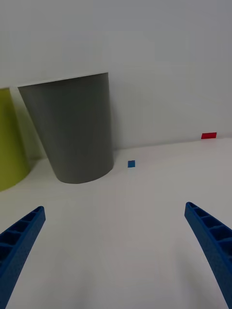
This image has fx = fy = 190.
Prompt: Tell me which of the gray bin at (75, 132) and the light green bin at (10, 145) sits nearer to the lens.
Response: the gray bin

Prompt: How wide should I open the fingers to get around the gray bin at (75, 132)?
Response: ~6.6 inches

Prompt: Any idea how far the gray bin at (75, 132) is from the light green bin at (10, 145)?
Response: ~7.3 inches

